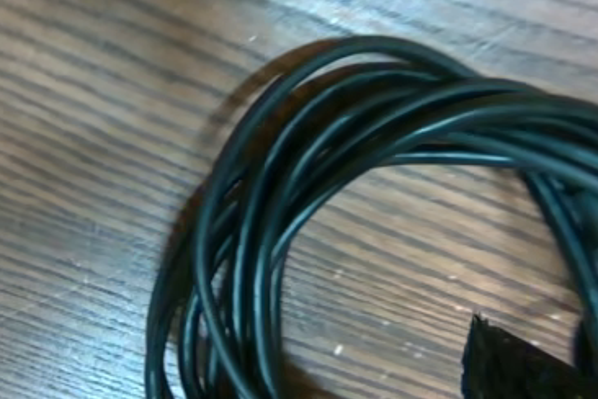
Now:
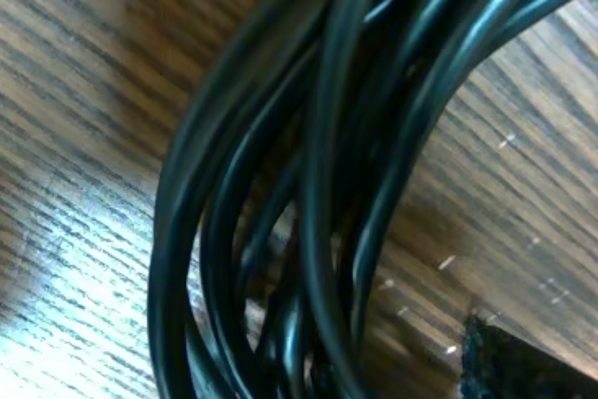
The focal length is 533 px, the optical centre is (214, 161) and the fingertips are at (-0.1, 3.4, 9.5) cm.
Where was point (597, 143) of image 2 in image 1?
[389, 260]
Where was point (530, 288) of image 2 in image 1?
[398, 352]
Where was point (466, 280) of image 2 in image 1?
[356, 357]
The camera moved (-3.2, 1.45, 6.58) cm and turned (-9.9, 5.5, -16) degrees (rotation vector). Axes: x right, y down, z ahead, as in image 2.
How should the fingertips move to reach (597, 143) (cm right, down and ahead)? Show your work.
Same point in image 1: (389, 260)
Lens distortion: small
Without the rotation = (389, 260) rotated by (9.9, -5.5, 16) degrees = (311, 202)
Disparity in x = 311 - 597 = -286 px
Pixels from centre = 311 - 214 = 97 px
Depth = (focal length * move right - pixels from centre * move ahead) / disparity = (533 * (-3.2) - 97 * 6.58) / (-286) = (-1705.6 - 638.26) / (-286) = -2343.86 / (-286) = 8.2 cm
Right of the camera = (x - centre x) * depth / focal length = (597 - 214) * 8.2 / 533 = 5.9 cm
Down from the camera = (y - centre y) * depth / focal length = (143 - 161) * 8.2 / 533 = -0.3 cm
Offset = (right, down, depth) - fingertips = (5.9, -0.3, 8.2) - (-0.1, 3.4, 9.5) = (6.0, -3.7, -1.3) cm
Between the fingers? no
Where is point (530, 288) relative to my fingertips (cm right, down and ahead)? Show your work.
Same point in image 1: (398, 352)
Lens distortion: small
Without the rotation = (398, 352) rotated by (9.9, -5.5, 16) degrees = (293, 284)
Disparity in x = 293 - 530 = -237 px
Pixels from centre = 293 - 214 = 79 px
Depth = (focal length * move right - pixels from centre * move ahead) / disparity = (533 * (-3.2) - 79 * 6.58) / (-237) = (-1705.6 - 519.82) / (-237) = -2225.42 / (-237) = 9.4 cm
Right of the camera = (x - centre x) * depth / focal length = (530 - 214) * 9.4 / 533 = 5.6 cm
Down from the camera = (y - centre y) * depth / focal length = (288 - 161) * 9.4 / 533 = 2.2 cm
Offset = (right, down, depth) - fingertips = (5.6, 2.2, 9.4) - (-0.1, 3.4, 9.5) = (5.7, -1.2, -0.1) cm
Between the fingers? no
